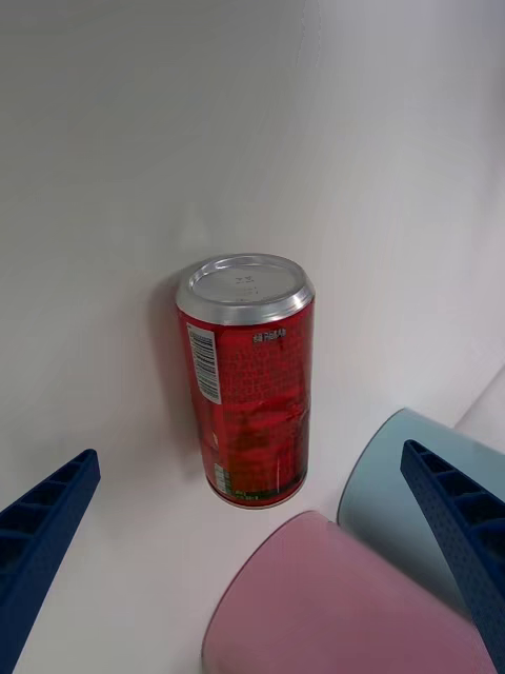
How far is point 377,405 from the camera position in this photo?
377 millimetres

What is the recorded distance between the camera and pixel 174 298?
16.7 cm

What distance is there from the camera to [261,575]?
0.294 meters

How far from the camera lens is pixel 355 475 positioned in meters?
0.392

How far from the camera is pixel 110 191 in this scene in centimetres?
13.2

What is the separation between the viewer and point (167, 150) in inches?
5.55

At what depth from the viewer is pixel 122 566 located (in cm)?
20.4

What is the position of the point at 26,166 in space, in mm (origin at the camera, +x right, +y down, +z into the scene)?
(-61, -48, 113)

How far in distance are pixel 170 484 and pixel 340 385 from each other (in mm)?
149

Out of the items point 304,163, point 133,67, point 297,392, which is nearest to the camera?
point 133,67

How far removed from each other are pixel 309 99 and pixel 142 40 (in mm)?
83

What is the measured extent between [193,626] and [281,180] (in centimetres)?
29.0

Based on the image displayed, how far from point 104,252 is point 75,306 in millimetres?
21

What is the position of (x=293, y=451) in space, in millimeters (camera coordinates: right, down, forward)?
(19, 47, 177)

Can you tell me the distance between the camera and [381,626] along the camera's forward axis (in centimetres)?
25.9

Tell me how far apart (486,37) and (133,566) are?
15.26 inches

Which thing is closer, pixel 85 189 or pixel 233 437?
pixel 85 189

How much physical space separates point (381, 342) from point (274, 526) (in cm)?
16.5

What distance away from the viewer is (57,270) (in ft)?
0.425

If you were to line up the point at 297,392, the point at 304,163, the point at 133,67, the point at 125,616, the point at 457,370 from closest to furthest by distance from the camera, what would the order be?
1. the point at 133,67
2. the point at 297,392
3. the point at 304,163
4. the point at 125,616
5. the point at 457,370

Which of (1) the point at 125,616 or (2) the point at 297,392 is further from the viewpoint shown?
(1) the point at 125,616

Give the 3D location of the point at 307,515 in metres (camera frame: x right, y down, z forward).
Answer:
(0.049, 0.145, 0.341)

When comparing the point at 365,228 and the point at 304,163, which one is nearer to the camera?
the point at 304,163
